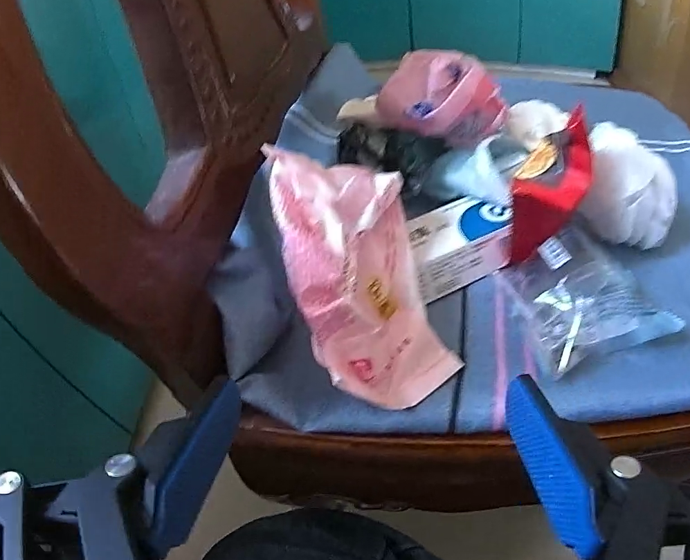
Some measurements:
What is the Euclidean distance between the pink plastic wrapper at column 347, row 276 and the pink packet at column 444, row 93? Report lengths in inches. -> 5.2 inches
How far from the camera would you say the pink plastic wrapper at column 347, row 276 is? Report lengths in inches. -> 6.9 inches
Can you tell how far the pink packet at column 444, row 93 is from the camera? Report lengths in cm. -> 22.8 centimetres
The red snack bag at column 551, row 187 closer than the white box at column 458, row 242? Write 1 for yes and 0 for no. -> 1
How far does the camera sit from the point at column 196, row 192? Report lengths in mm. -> 189 millimetres
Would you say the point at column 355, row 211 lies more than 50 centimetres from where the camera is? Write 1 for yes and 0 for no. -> 0
